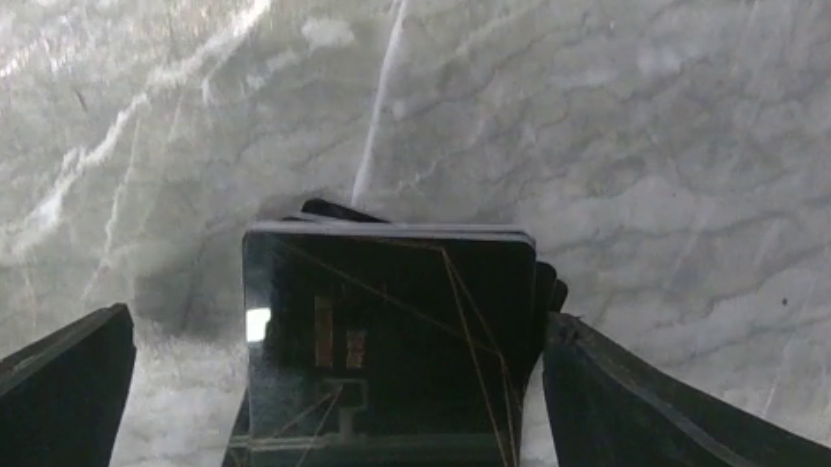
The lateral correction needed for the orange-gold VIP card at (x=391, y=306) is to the right.
